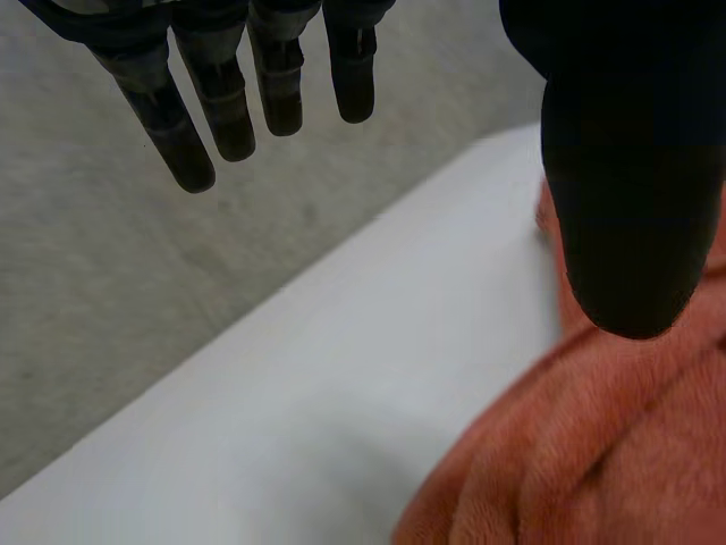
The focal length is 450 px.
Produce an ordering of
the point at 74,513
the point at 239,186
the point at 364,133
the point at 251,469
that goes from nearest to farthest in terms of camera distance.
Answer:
the point at 251,469
the point at 74,513
the point at 239,186
the point at 364,133

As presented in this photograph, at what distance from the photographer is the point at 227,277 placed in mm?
636

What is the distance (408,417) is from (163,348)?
0.418 m

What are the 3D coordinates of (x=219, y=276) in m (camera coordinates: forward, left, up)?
(0.630, 0.205, 0.000)

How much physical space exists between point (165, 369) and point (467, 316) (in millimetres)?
428

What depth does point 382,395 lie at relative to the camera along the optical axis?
1.077 feet

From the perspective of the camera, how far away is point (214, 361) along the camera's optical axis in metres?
0.551

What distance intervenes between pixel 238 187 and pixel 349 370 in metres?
0.373

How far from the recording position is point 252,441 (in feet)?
1.176

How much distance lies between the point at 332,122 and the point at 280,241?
21.7 cm

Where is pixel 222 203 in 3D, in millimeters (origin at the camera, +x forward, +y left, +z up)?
(629, 200, 103)

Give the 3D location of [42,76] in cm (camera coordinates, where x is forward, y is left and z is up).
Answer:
(50.3, 36.6, 22.7)

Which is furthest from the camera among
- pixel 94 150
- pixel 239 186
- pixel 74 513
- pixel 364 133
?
pixel 364 133

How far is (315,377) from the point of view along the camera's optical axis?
39.6 centimetres

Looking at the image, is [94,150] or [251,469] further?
[94,150]

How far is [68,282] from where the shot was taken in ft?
1.724

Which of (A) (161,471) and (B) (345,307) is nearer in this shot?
(A) (161,471)

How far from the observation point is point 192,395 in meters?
0.493

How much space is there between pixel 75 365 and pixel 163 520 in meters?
0.300

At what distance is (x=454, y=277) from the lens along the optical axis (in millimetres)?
438

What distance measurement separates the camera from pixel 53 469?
500mm

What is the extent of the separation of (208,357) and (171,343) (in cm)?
6.0
